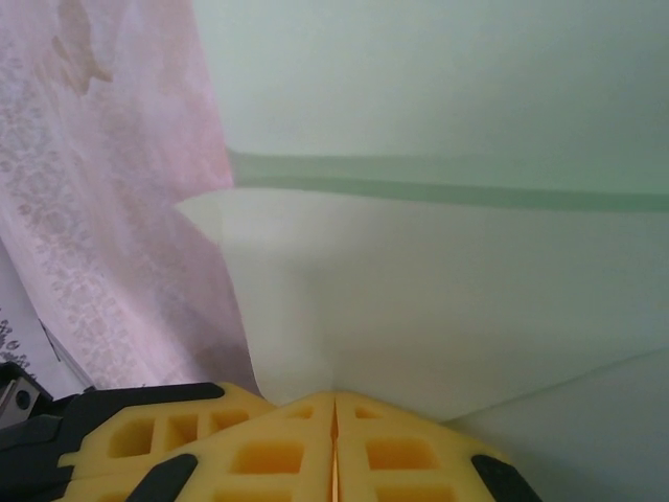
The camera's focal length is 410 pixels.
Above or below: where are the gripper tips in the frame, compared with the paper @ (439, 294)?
Below.
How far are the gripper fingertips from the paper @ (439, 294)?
1.7 in.
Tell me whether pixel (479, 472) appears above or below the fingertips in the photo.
Below.
